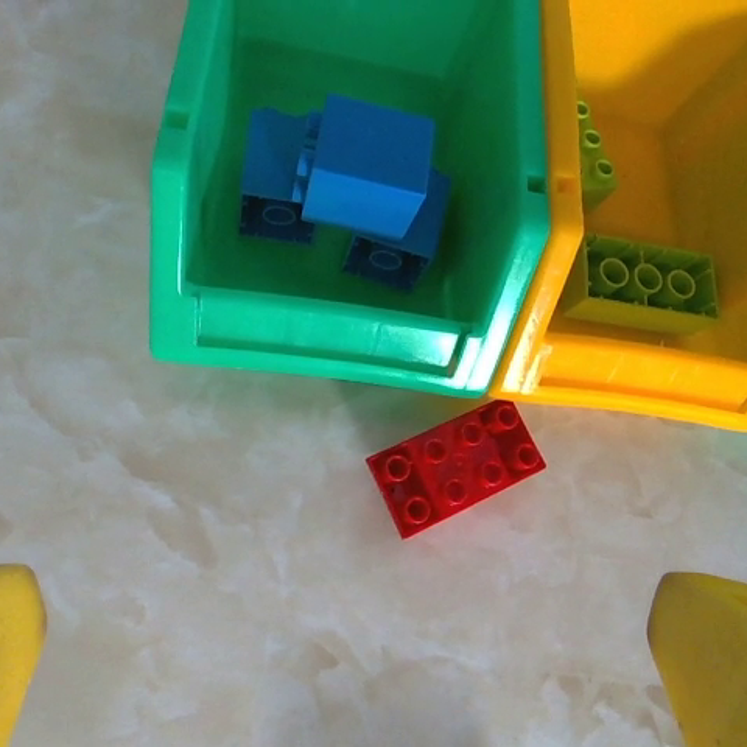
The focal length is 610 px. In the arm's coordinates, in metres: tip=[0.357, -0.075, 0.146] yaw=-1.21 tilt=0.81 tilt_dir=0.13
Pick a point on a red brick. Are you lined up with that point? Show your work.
Red brick: at (461, 464)
Where the gripper would land if it went straight down: (258, 592)
Gap right in the picture ≈ 0.070 m
Gap up in the picture ≈ 0.045 m
Picture right, in the arm's axes = (cos(yaw), sin(yaw)) = (cos(-1.21), sin(-1.21)) = (0.353, -0.936)
Picture up, in the arm's axes = (-sin(yaw), cos(yaw)) = (0.936, 0.353)
Move = gap right × picture right + gap up × picture up = 0.070 × (0.353, -0.936) + 0.045 × (0.936, 0.353) = (0.067, -0.050) m
New position = tip + move = (0.357, -0.075) + (0.067, -0.050) = (0.424, -0.125) m
Distance to move = √(0.067² + (-0.050)²) = 0.084 m
Lined up (within 0.02 m)? 0.084 ≥ 0.02, so no
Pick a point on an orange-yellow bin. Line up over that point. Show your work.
Orange-yellow bin: at (663, 389)
Where the gripper would land if it went straight down: (258, 592)
Gap right in the picture ≈ 0.145 m
Gap up in the picture ≈ 0.073 m
Picture right, in the arm's axes = (cos(yaw), sin(yaw)) = (cos(-1.21), sin(-1.21)) = (0.353, -0.936)
Picture up, in the arm's axes = (-sin(yaw), cos(yaw)) = (0.936, 0.353)
Move = gap right × picture right + gap up × picture up = 0.145 × (0.353, -0.936) + 0.073 × (0.936, 0.353) = (0.120, -0.110) m
New position = tip + move = (0.357, -0.075) + (0.120, -0.110) = (0.477, -0.185) m
Distance to move = √(0.120² + (-0.110)²) = 0.163 m
Lined up already (within 0.02 m)? 0.163 ≥ 0.02, so no
